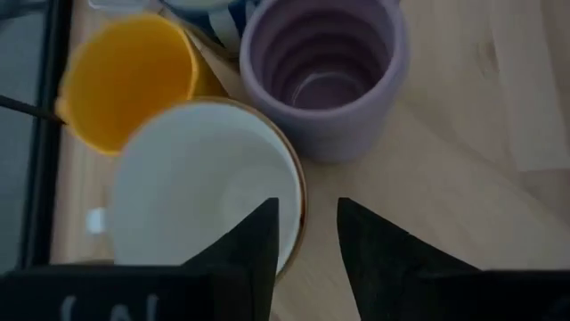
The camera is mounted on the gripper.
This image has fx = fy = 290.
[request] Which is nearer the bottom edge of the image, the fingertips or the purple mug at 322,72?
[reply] The fingertips
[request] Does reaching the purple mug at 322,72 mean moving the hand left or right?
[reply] Right
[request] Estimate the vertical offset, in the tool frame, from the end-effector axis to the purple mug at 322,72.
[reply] 4.5 cm up
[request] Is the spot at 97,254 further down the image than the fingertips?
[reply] Yep
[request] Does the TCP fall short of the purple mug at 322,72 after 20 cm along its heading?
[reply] Nope
